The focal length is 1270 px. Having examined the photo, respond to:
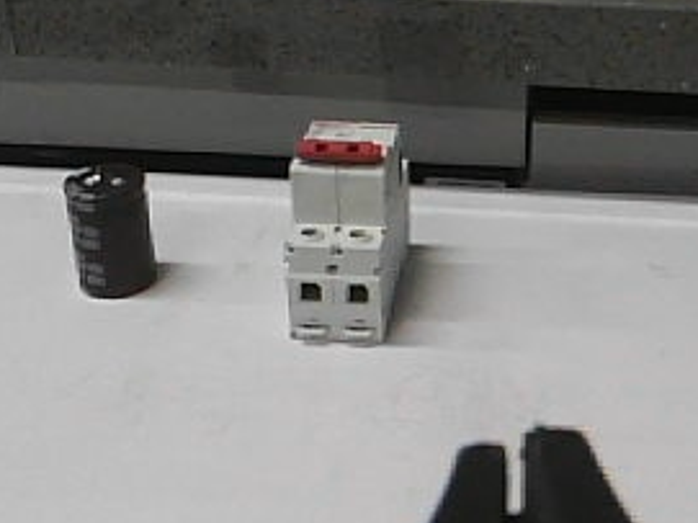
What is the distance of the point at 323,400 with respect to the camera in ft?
1.484

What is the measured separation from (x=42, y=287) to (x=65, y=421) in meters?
0.093

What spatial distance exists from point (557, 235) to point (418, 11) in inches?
4.50

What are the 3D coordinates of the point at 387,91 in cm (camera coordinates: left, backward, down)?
(-1.7, -58.1, -7.8)

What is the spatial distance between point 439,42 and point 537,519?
462 millimetres

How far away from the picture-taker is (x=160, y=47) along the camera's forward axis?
22.47 inches

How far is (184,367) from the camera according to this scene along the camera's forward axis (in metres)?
0.474

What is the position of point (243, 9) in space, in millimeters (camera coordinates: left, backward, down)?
(45, -553, -109)

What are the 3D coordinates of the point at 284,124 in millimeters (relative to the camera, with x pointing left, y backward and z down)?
(30, -600, -64)

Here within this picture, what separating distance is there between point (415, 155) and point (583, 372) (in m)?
0.176

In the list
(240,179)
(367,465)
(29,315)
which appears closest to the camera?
(367,465)

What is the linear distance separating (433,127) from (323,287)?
0.480 ft

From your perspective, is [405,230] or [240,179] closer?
[405,230]

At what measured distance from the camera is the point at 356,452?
1.396 ft

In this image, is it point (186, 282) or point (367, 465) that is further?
point (186, 282)

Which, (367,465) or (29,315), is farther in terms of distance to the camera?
(29,315)

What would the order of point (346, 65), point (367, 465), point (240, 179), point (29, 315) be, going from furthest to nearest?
point (240, 179) → point (346, 65) → point (29, 315) → point (367, 465)

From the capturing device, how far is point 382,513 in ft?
1.307

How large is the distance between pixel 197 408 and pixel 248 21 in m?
0.187

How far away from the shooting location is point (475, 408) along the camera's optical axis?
44.3 cm

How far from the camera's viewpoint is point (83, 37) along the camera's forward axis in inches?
22.64

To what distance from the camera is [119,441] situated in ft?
1.437

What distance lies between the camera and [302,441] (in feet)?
1.419
